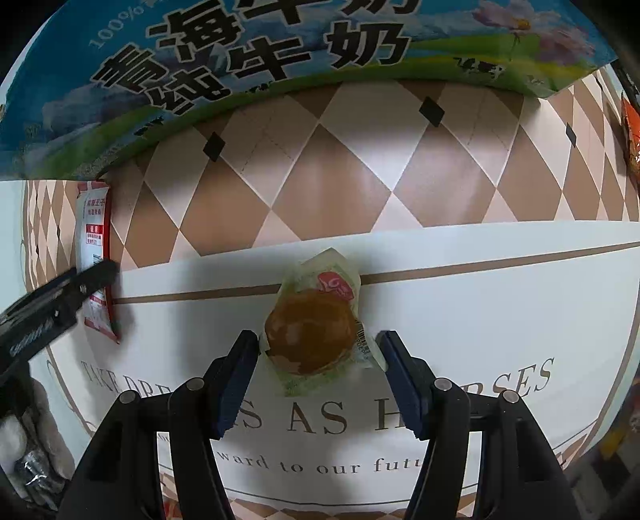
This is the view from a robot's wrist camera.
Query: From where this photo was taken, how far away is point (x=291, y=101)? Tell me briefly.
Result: The depth of point (x=291, y=101) is 10.5 cm.
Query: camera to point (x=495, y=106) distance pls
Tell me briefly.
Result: Point (x=495, y=106) is at a depth of 8.8 cm.
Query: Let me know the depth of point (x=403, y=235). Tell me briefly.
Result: Measured from the camera, point (x=403, y=235) is 11.0 cm away.
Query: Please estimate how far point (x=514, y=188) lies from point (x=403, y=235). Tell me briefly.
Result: Point (x=514, y=188) and point (x=403, y=235) sit about 7.3 cm from each other.
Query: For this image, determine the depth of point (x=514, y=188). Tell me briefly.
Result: Along the camera's viewing axis, point (x=514, y=188) is 9.6 cm out.
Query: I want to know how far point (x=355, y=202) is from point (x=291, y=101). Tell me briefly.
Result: Taking depth into account, point (x=355, y=202) and point (x=291, y=101) are 6.3 cm apart.
